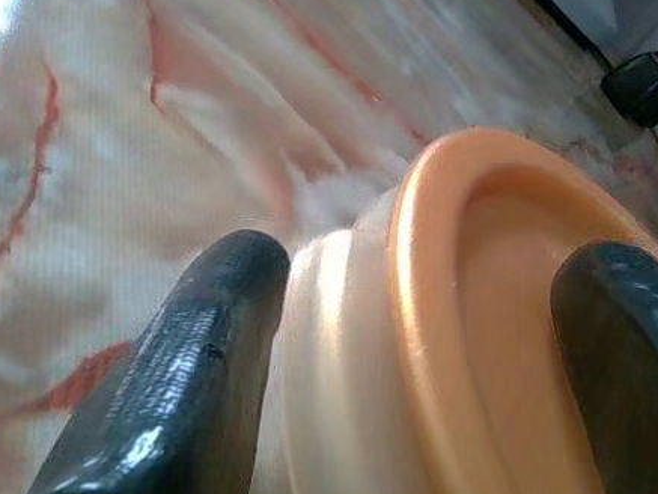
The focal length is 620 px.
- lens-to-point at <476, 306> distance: 9.6 cm
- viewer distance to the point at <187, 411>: 6.2 cm
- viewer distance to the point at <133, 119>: 15.4 cm
